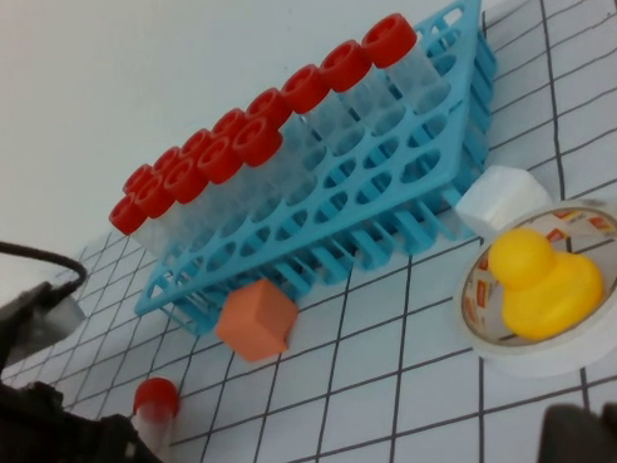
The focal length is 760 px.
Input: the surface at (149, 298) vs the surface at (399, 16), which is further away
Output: the surface at (149, 298)
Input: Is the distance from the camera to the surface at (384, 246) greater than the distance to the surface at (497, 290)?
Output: yes
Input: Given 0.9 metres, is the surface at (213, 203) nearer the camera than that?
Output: yes
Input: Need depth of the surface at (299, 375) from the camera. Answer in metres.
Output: approx. 0.421 metres
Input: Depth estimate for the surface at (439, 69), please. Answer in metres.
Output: approx. 0.472 metres
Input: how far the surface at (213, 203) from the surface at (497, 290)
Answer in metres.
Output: approx. 0.196 metres
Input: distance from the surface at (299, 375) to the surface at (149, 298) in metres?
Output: approx. 0.151 metres
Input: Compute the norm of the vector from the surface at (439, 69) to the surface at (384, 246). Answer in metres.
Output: approx. 0.119 metres
